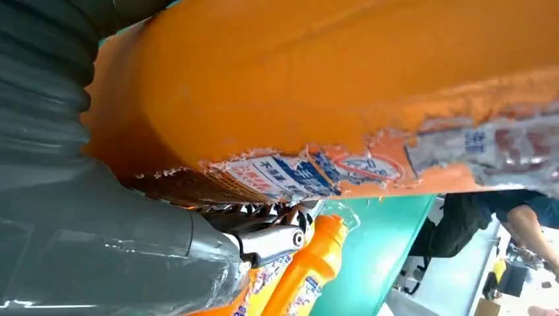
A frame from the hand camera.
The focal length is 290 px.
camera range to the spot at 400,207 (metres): 0.648
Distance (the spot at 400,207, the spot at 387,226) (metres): 0.060
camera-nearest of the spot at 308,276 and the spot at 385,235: spot at 308,276
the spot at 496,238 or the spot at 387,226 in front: spot at 387,226
